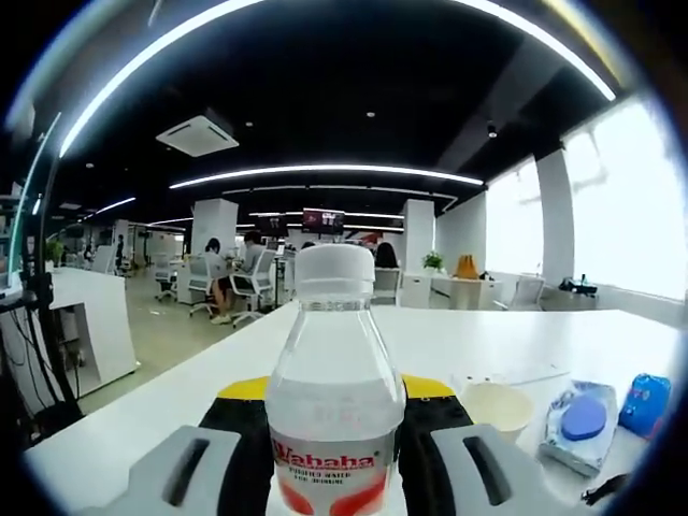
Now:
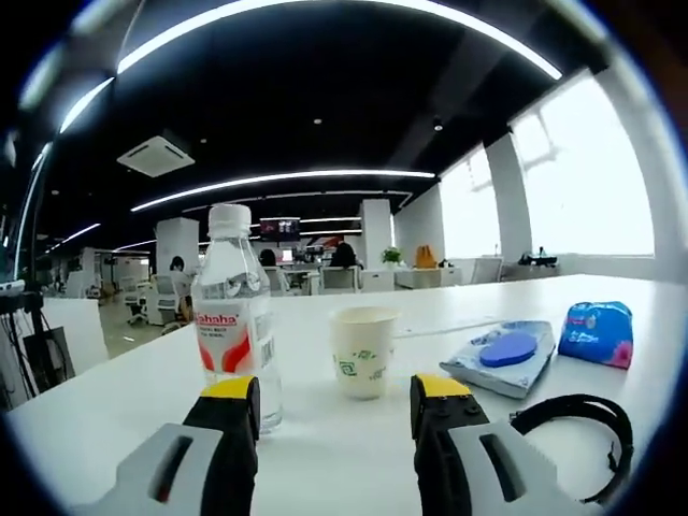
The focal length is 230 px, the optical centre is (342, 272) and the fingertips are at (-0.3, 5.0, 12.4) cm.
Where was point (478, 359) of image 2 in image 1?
[560, 429]
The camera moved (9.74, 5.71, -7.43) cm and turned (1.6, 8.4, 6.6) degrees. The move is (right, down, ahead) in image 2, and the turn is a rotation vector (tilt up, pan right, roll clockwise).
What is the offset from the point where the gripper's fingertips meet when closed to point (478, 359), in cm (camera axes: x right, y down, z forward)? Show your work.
Same point in image 1: (560, 429)
Lens distortion: too large to triangulate
Depth ~ 21.6 cm
Right of the camera ~ 15.6 cm
Down from the camera ~ 10.0 cm
From the fingertips = (right, down, depth) - fingertips = (15.6, 10.0, 21.6) - (-0.3, 5.0, 12.4) = (15.9, 5.0, 9.2) cm
Would closing now pinch that exact spot? no
